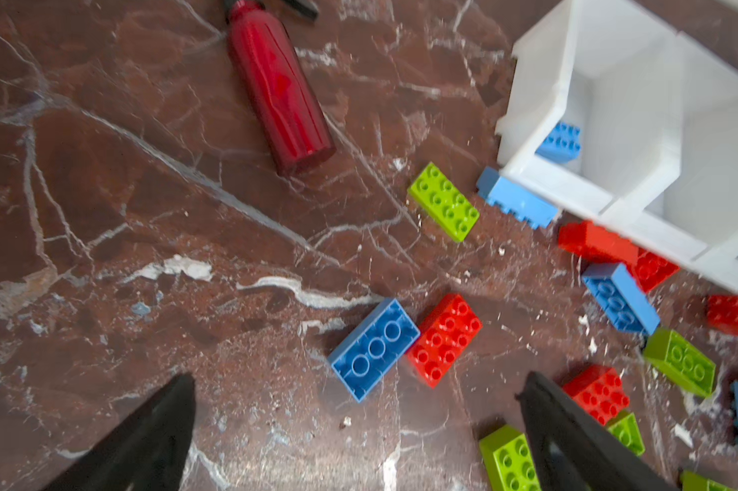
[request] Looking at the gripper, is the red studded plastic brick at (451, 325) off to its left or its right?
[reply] Compared with the jaws, the red studded plastic brick at (451, 325) is off to the right.
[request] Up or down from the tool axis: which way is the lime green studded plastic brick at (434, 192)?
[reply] To aim directly at the lime green studded plastic brick at (434, 192), the end effector must shift, in its own frame, down.
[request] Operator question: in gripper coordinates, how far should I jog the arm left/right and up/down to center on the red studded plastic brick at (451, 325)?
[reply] Aligning the claw with the red studded plastic brick at (451, 325) in the end effector's frame takes 7.6 centimeters right and 11.3 centimeters down.
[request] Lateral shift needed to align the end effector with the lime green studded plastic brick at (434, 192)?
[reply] Measured left/right from the fingertips, the lime green studded plastic brick at (434, 192) sits 7.1 centimeters right.
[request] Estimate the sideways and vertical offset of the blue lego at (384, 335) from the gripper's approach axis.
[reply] To line the gripper up with the blue lego at (384, 335) in its own frame, it should move 2.2 centimeters right and 10.5 centimeters down.
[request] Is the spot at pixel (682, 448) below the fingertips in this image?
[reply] Yes.
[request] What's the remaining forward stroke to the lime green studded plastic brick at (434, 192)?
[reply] Moving straight along its axis, the tool tip reaches the level of the lime green studded plastic brick at (434, 192) after 20.5 centimeters.
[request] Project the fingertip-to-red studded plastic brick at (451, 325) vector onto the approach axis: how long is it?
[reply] The along-axis distance from the fingertips to the red studded plastic brick at (451, 325) works out to 13.5 centimeters.
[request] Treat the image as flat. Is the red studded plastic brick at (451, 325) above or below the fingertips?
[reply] In the image, the red studded plastic brick at (451, 325) is above the fingertips.
